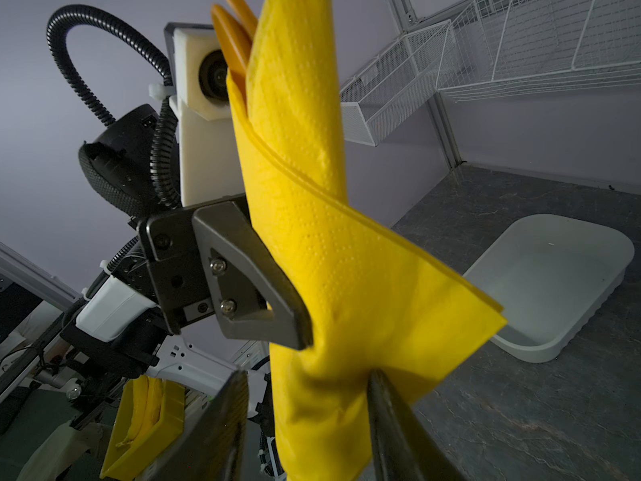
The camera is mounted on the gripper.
### Out of point (175,35) and point (319,275), which is closer in?
point (319,275)

### how far apart point (545,283) and point (540,193)
Say it as you would aloud.
twenty-four centimetres

### Okay, point (476,428) versus point (545,283): which one's closer to the camera?
point (476,428)

### Estimate the distance from the camera to point (540,193). Say it as you would aloud.
sixty-four centimetres

### I need to know which of point (491,178) and point (209,118) is farther from the camera.
point (491,178)

### How long would a straight line from point (209,118) to point (319,275) be? Say it as you would aloud.
nine centimetres

